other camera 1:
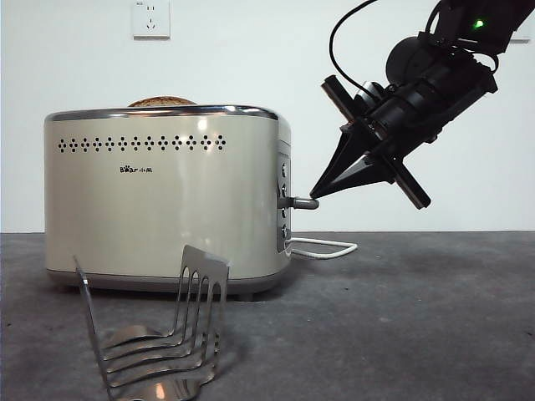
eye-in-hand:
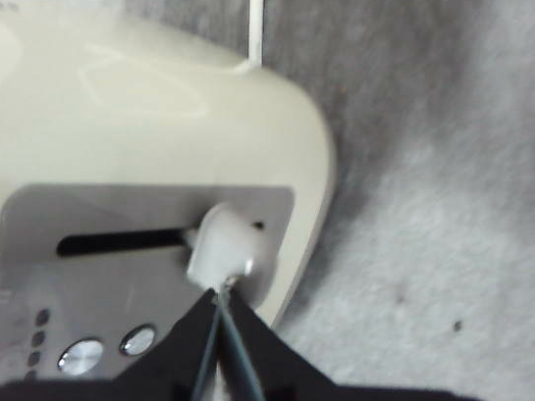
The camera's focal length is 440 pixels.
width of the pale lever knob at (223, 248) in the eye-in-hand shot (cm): 2.7
